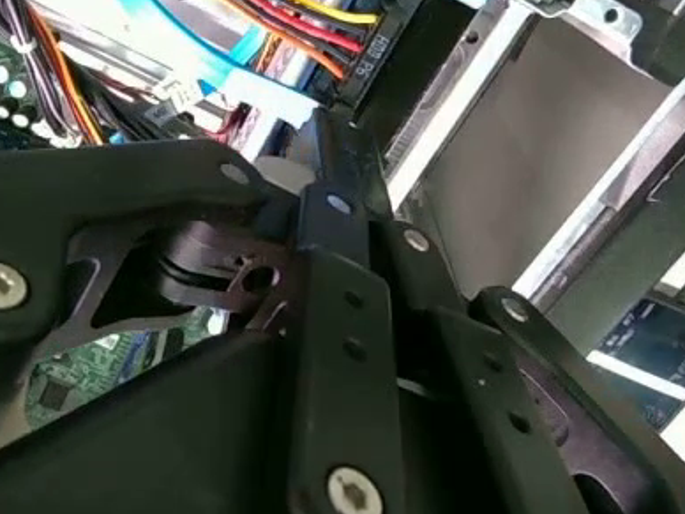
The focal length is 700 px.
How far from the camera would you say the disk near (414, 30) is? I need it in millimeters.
From where the picture was taken, the disk near (414, 30) is about 165 mm away.
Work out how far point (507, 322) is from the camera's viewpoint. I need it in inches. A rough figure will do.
Point (507, 322) is at a depth of 5 in.
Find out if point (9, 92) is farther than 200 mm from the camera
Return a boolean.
true
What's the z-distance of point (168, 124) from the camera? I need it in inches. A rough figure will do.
The depth of point (168, 124) is 11 in.
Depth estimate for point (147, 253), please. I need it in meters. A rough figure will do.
From the viewpoint of this photo, point (147, 253) is 0.11 m away.
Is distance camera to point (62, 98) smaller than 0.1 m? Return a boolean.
false
